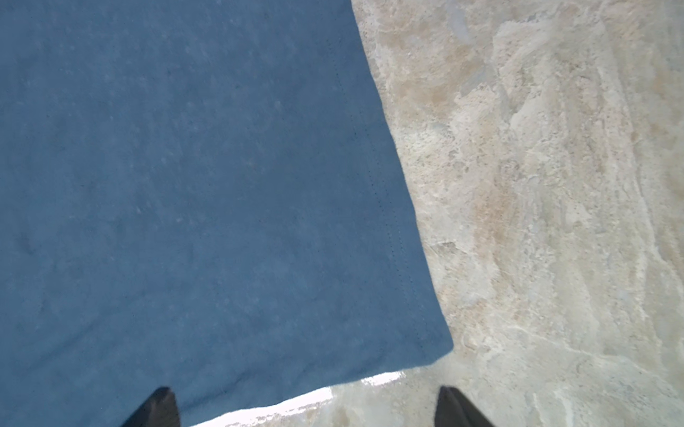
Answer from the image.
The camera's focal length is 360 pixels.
Has the spot at pixel (384, 242) got more than 380mm of space between it and the camera?
no
Find the depth of the spot at pixel (338, 23). I need it in millimetres. No need to be exact. Number only.
205
What's the depth to the spot at pixel (203, 421) (millimetres)? No need to be exact. Number only.
198
Camera distance of the spot at pixel (322, 232) (millimetres)? No need to be exact. Number only.
206
whether the spot at pixel (172, 229) is farther from the viewer than the spot at pixel (585, 149)
no
Length of the straight line joining the spot at pixel (203, 421) and the spot at pixel (172, 229) (millimetres)? No need to be exact. Number only.
103
I want to know how far the spot at pixel (342, 148) is from the camera. I need it in millimetres. No need to be exact. Number only.
206
